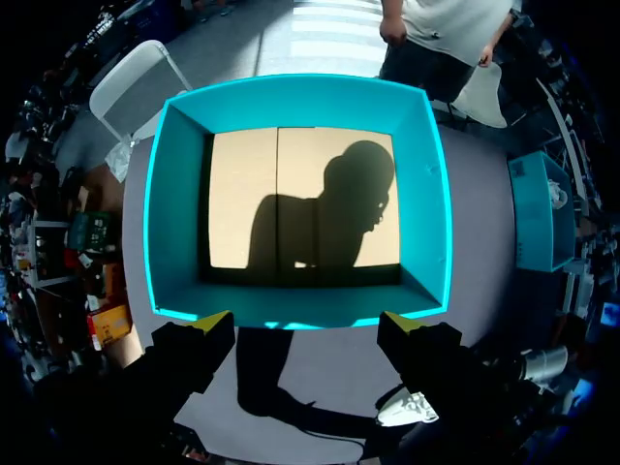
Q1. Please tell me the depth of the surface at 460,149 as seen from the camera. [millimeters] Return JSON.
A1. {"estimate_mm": 341}

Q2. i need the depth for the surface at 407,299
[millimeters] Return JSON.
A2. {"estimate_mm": 246}

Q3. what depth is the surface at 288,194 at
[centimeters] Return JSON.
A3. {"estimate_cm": 33}

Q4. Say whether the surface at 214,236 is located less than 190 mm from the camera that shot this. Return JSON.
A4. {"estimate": false}

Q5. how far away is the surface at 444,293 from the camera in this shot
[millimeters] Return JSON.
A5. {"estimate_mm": 200}

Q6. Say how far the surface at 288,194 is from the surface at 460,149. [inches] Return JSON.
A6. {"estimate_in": 16}

